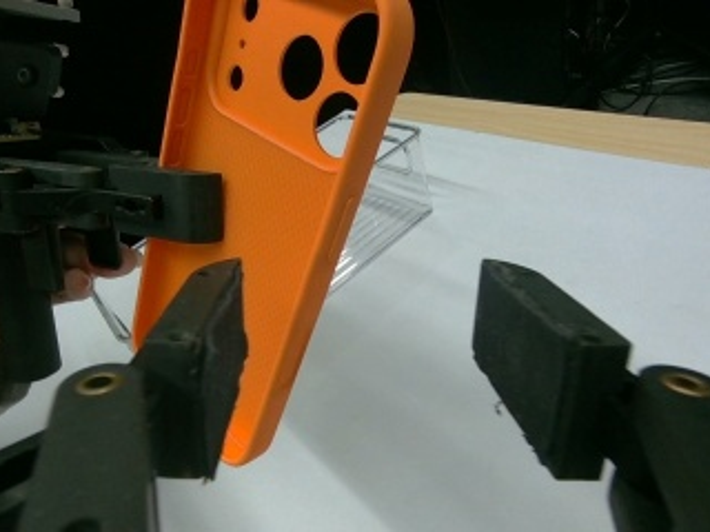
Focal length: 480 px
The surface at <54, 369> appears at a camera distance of 0.215m.
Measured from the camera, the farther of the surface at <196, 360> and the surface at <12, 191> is the surface at <12, 191>.
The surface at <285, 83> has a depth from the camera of 0.144m.
